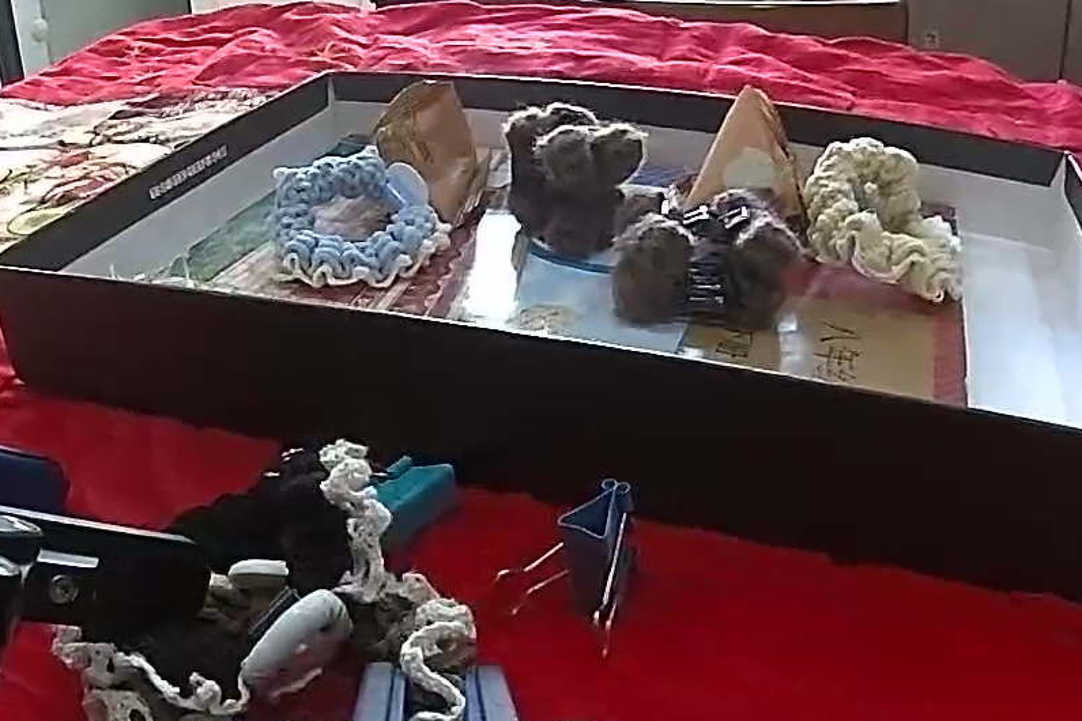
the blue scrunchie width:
2.1 in
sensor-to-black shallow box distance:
7.0 in
